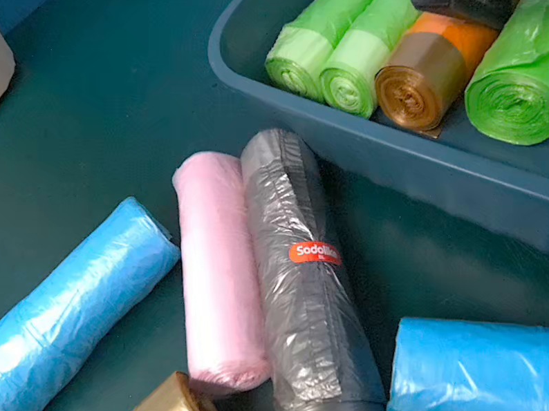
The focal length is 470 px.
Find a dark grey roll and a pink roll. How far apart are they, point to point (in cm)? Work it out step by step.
Dark grey roll: pixel (324, 367), depth ≈ 18.8 cm
Pink roll: pixel (222, 295), depth ≈ 23.4 cm
Gap across the image ≈ 5.2 cm
Depth gap = 23.4 − 18.8 = 4.6 cm
Straight-line distance = √(gap across the image² + depth gap²) = √(5.2² + 4.6²) = 6.9 cm
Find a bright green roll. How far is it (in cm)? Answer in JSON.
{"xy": [527, 80], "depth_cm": 21.9}
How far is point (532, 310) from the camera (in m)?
0.216
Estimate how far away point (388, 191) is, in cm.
27.3
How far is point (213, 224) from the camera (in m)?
0.258
